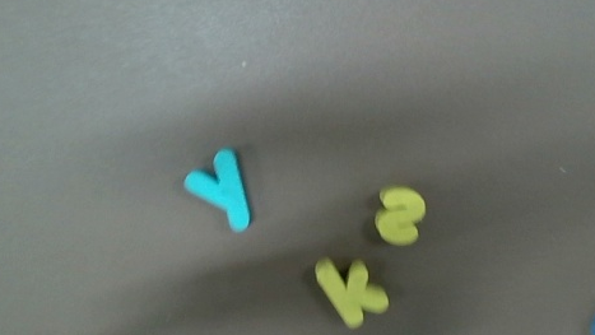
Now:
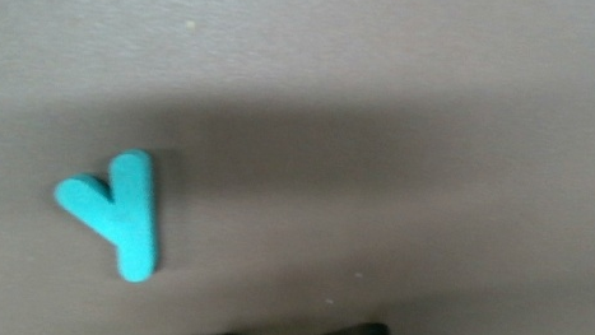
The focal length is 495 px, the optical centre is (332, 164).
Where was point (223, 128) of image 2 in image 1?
[277, 124]
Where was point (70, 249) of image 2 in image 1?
[197, 217]
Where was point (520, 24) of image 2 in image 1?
[457, 18]
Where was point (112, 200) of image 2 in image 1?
[218, 182]
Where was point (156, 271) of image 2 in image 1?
[251, 222]
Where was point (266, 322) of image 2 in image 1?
[327, 245]
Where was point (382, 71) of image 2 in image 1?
[371, 68]
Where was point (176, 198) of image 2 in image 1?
[255, 175]
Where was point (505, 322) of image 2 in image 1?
[488, 220]
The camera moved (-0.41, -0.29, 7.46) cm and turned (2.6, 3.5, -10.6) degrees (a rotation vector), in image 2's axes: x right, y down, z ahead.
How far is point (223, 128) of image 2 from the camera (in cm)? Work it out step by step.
Same point in image 1: (277, 124)
Lens distortion: small
Without the rotation = (277, 124) rotated by (-2.6, -3.5, 10.6) degrees = (253, 134)
Shift in x = 253 - 223 = 30 px
Pixels from centre = 253 - 332 = -79 px
Depth = (focal length · move right - pixels from centre · move ahead) / shift = (495 · (-0.41) - (-79) · 7.46) / 30 = (-202.95 - (-589.34)) / 30 = 386.39 / 30 = 12.9 cm
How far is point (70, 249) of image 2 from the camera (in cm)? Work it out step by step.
Same point in image 1: (197, 217)
Lens distortion: small
Without the rotation = (197, 217) rotated by (-2.6, -3.5, 10.6) degrees = (154, 212)
Shift in x = 154 - 70 = 84 px
Pixels from centre = 154 - 332 = -178 px
Depth = (focal length · move right - pixels from centre · move ahead) / shift = (495 · (-0.41) - (-178) · 7.46) / 84 = (-202.95 - (-1327.88)) / 84 = 1124.93 / 84 = 13.4 cm
